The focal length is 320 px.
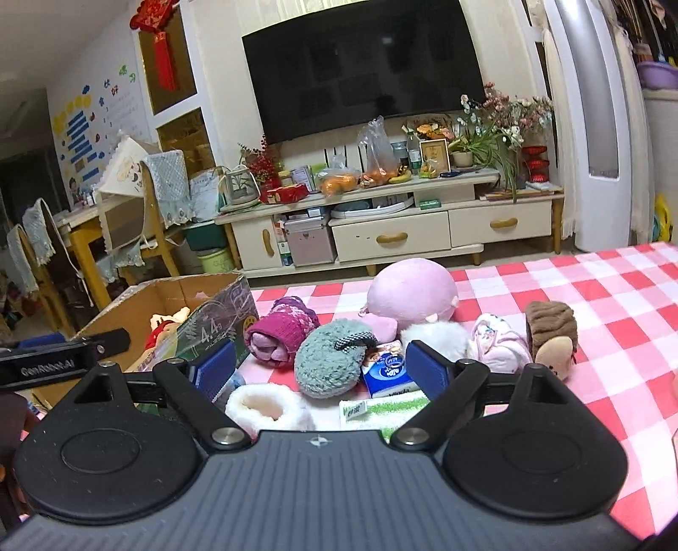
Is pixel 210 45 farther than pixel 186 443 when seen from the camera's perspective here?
Yes

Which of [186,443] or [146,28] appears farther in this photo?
[146,28]

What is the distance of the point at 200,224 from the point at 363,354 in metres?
1.60

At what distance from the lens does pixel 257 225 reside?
1516 mm

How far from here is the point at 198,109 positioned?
5.409 feet

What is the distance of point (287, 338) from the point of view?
33.5cm

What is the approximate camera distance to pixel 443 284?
1.117 ft

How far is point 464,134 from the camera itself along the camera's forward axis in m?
1.32

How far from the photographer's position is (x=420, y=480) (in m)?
0.04

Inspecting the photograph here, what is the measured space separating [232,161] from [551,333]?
1.82 metres

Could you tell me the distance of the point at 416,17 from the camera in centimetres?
110.4

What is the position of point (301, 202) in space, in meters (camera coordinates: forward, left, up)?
(1.405, 0.106, 0.312)

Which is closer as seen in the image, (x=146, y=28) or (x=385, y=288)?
(x=385, y=288)

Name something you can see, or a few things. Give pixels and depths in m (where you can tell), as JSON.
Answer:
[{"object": "magenta knit hat", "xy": [282, 335], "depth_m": 0.334}, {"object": "green striped pack", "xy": [382, 413], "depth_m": 0.228}, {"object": "brown plush", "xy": [551, 335], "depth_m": 0.204}, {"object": "blue tissue pack", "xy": [388, 373], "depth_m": 0.271}, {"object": "red checked tablecloth", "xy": [593, 305], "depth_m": 0.281}, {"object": "white fluffy slipper", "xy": [267, 407]}]

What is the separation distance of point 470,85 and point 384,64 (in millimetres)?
423

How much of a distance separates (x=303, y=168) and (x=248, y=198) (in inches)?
12.99

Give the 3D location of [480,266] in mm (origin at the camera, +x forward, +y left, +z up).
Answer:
(1305, -707, 24)

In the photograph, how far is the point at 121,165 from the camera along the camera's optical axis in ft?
4.39
